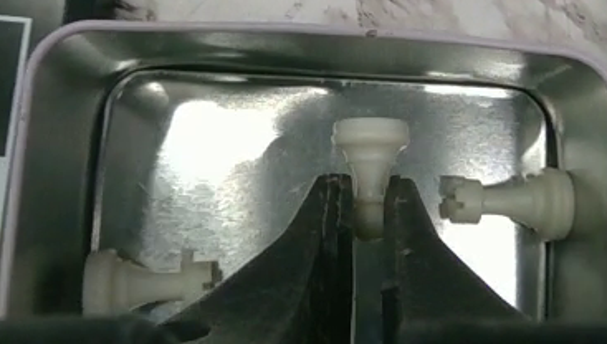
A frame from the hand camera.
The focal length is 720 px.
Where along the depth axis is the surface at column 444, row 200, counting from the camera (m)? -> About 0.178 m.
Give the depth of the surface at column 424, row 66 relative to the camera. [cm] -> About 16.9 cm.
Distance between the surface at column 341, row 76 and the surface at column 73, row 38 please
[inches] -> About 2.6 in.
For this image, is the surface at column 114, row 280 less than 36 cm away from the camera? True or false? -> True.
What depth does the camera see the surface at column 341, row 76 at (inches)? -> About 7.1 in.
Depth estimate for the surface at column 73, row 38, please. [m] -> About 0.141 m.
